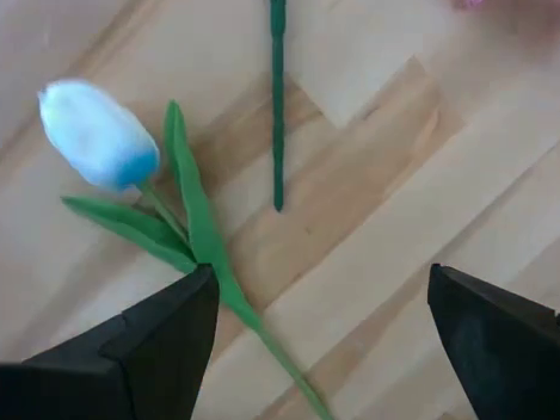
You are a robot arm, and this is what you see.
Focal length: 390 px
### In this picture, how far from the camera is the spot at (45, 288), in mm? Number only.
190

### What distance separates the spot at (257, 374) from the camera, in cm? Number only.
21.6

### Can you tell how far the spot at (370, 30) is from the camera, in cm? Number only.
17.3

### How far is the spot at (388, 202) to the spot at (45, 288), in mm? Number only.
175

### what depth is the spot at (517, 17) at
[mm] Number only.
177

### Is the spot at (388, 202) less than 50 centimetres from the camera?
yes

